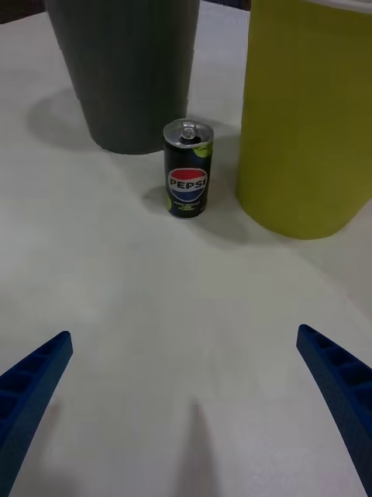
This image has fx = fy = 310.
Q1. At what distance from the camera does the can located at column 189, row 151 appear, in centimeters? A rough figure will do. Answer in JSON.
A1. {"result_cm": 30}

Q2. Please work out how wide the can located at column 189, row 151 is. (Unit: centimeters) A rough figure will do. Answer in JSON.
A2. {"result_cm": 5}

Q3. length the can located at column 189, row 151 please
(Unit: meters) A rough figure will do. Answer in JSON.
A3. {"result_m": 0.11}

